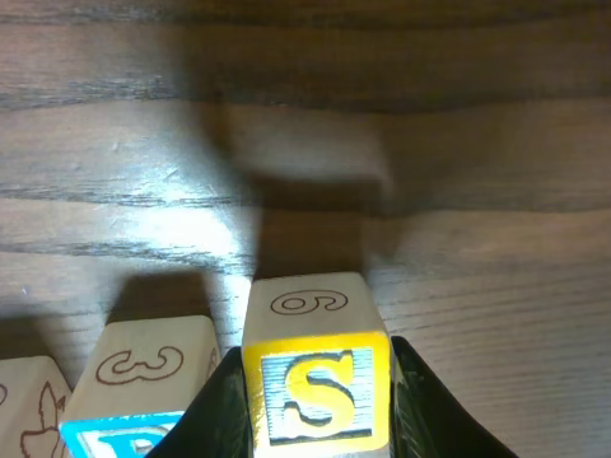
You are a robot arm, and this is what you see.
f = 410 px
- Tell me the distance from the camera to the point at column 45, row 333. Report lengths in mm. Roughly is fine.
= 113
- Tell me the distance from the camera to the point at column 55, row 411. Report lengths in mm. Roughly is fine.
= 117
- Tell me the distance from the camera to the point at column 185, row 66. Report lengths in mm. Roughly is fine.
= 82
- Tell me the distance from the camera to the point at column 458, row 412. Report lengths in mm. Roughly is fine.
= 62
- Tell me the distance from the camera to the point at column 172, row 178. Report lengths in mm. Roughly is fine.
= 94
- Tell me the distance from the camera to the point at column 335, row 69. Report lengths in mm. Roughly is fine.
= 85
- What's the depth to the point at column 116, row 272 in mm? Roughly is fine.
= 106
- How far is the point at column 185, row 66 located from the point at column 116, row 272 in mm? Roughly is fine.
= 55
